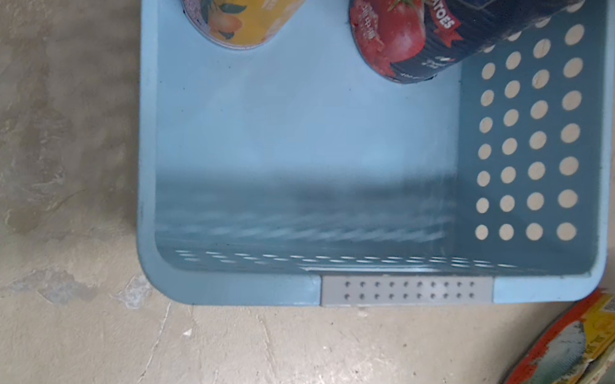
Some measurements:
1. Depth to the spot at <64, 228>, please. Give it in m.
0.19m
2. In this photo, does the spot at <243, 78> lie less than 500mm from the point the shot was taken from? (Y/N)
Y
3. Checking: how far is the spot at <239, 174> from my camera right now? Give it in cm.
22cm
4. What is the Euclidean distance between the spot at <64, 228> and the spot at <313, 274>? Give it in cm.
13cm
